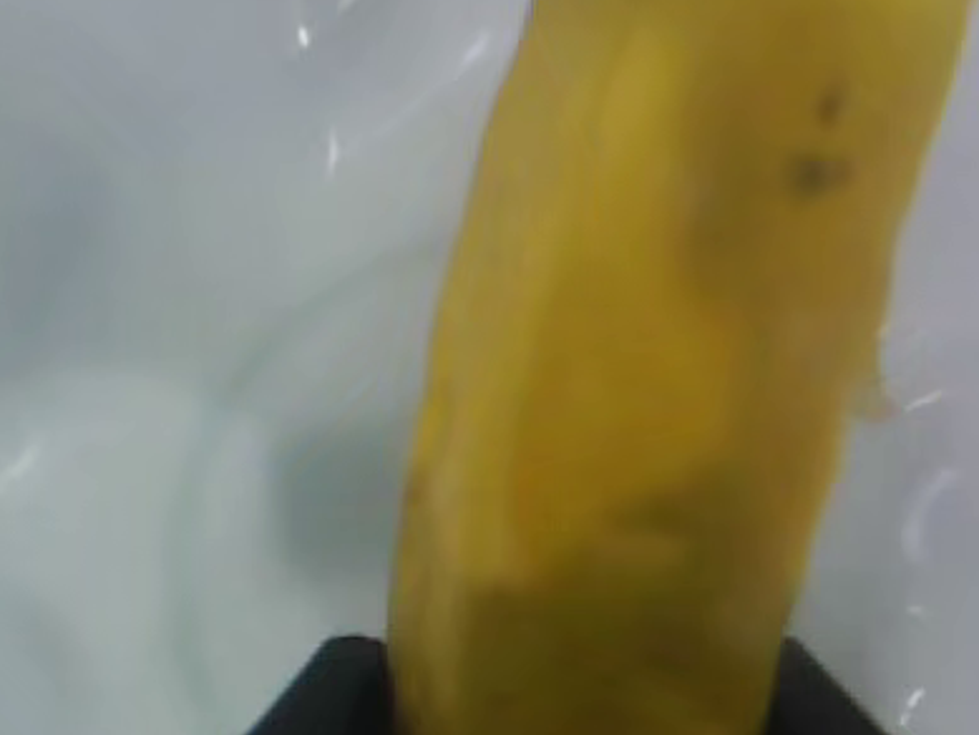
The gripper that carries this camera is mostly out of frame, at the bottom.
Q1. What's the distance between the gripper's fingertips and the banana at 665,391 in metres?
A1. around 0.045 metres

